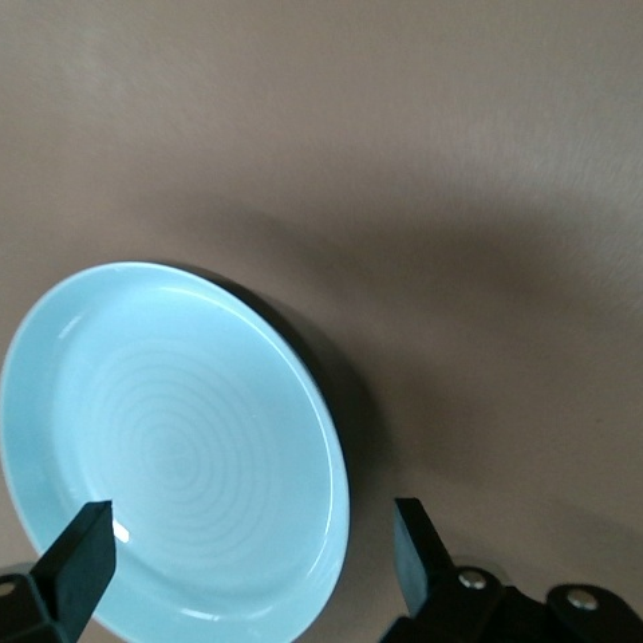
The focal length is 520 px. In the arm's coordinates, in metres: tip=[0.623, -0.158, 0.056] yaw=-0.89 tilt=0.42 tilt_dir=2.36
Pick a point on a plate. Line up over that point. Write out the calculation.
Plate: pixel (169, 434)
Spot straight below the gripper: (309, 452)
Offset right in the image ≈ -0.071 m
Offset up in the image ≈ -0.003 m
Image right, in the arm's axes = (cos(yaw), sin(yaw)) = (cos(-0.89), sin(-0.89)) = (0.629, -0.777)
Image up, in the arm's axes = (-sin(yaw), cos(yaw)) = (0.777, 0.629)
Move = offset right × image right + offset up × image up = -0.071 × (0.629, -0.777) + (-0.003) × (0.777, 0.629) = (-0.047, 0.053) m
Target = tip + move = (0.623, -0.158) + (-0.047, 0.053) = (0.576, -0.105) m
Length of the move = √((-0.047)² + 0.053²) = 0.071 m
Lined up before moving (within 0.02 m)? 0.071 ≥ 0.02, so no
